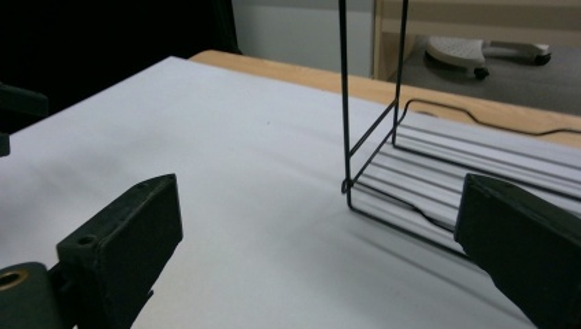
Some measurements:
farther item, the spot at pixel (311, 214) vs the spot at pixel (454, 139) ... spot at pixel (454, 139)
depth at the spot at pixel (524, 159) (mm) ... 301
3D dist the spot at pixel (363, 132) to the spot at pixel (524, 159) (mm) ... 167
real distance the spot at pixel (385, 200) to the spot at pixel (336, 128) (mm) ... 133
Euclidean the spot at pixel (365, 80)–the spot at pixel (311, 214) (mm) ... 312
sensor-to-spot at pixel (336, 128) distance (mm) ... 387
